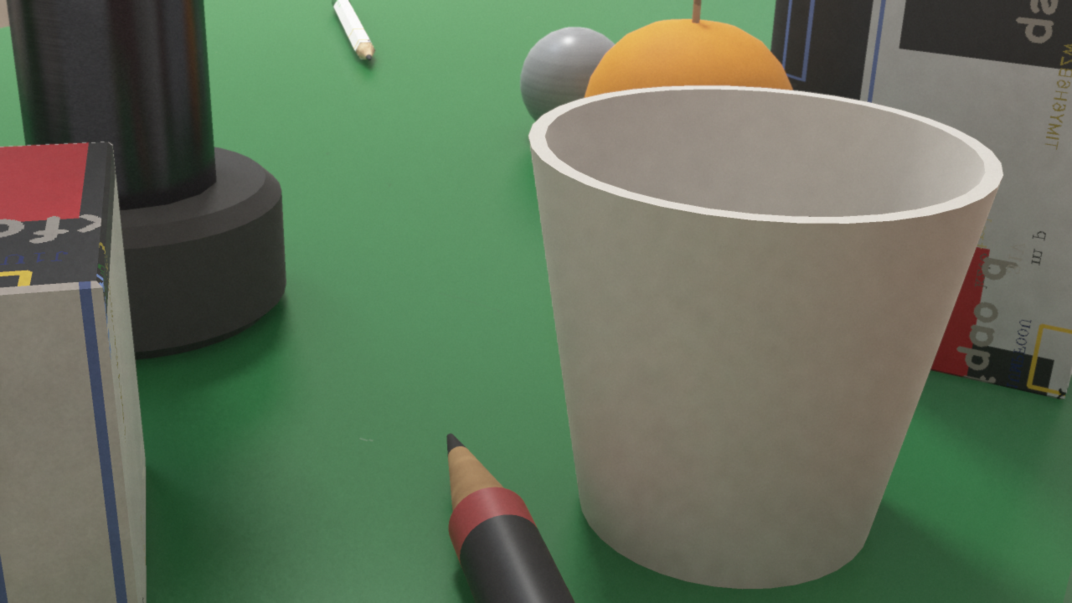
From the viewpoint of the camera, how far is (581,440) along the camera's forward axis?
0.814 ft

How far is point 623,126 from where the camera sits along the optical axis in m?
0.268

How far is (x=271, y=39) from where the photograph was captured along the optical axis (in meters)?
0.655

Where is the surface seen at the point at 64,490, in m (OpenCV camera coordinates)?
(-0.071, 0.029, 0.195)

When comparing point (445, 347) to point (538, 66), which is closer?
point (445, 347)

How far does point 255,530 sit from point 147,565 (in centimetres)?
2.2

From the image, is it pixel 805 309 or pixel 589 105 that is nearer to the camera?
pixel 805 309

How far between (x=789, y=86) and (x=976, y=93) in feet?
0.371

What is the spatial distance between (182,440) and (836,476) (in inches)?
5.62

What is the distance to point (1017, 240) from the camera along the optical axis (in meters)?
0.307

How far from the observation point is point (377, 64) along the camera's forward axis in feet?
2.009

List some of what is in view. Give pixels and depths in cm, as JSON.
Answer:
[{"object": "cup", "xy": [748, 321], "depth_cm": 20.9}]

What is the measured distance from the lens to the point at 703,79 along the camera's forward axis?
1.271 ft

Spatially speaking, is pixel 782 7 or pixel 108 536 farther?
pixel 782 7

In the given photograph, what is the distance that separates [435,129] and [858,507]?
31.2 centimetres

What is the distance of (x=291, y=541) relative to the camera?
0.823 feet

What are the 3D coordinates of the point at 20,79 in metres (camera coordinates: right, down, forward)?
(-0.125, -0.054, 0.314)

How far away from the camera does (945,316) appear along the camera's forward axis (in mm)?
228
